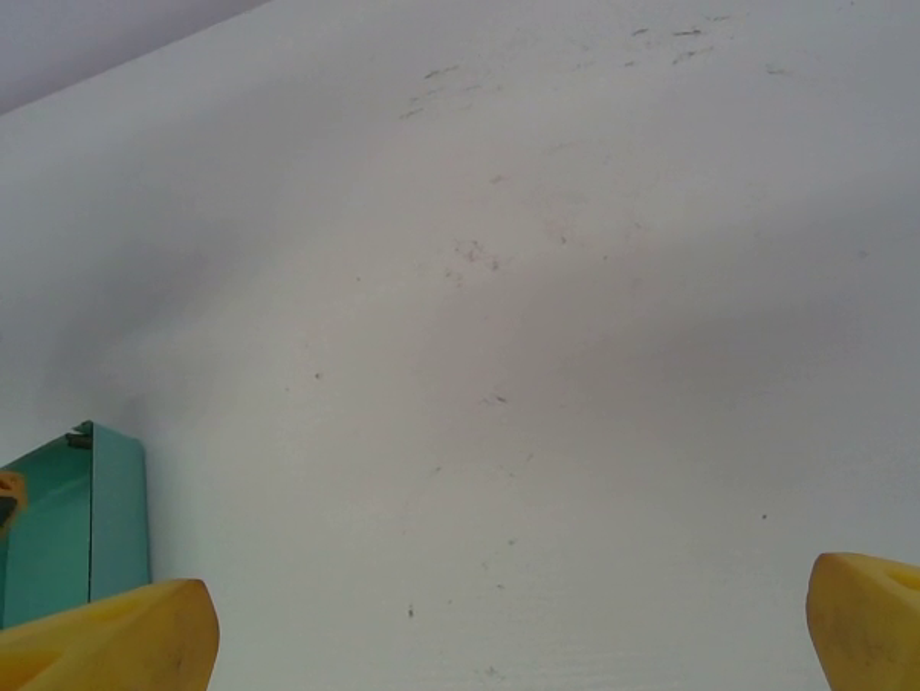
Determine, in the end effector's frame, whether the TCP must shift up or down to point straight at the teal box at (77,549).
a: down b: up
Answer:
a: down
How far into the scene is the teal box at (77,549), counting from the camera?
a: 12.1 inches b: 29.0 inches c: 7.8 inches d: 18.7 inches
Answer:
a: 12.1 inches
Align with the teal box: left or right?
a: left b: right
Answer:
a: left
